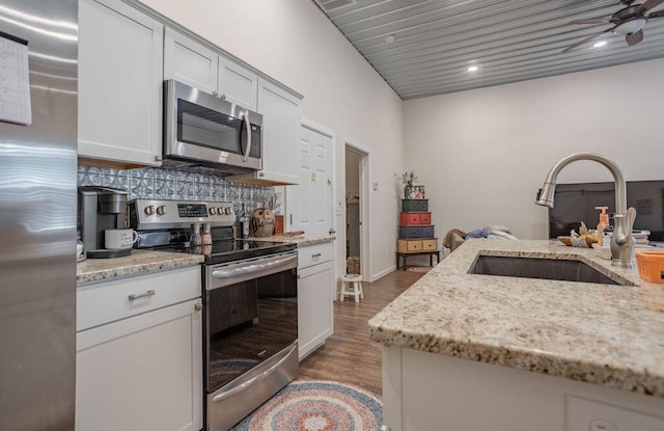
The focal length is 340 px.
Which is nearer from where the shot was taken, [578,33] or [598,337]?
[598,337]

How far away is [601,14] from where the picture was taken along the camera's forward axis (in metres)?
4.06

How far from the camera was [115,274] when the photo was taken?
4.10 ft

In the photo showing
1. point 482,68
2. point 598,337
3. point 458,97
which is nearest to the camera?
point 598,337

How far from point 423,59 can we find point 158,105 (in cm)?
457

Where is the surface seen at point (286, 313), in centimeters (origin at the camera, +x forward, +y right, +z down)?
(214, -29, 62)

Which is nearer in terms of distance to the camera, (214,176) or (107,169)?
(107,169)

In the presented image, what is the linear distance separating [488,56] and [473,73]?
62 cm

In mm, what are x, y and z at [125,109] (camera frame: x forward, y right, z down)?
(1601, -984, -503)

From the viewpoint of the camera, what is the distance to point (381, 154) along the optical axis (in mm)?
5820

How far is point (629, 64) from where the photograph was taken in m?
5.42

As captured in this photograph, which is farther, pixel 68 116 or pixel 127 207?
pixel 127 207

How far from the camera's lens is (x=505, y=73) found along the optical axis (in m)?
5.77

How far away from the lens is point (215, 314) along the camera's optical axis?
163cm

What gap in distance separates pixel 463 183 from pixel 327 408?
5.57 metres

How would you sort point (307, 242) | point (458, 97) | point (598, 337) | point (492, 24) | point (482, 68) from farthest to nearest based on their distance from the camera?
point (458, 97) → point (482, 68) → point (492, 24) → point (307, 242) → point (598, 337)

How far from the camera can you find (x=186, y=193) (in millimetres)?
2230

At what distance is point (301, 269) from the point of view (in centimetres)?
238

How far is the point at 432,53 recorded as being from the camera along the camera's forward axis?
5023 millimetres

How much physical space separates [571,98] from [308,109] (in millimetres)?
4914

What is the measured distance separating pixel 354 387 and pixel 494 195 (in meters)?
5.26

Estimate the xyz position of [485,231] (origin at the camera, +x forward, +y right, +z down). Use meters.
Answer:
(5.20, 2.36, 0.24)

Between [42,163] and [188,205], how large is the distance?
1120 millimetres
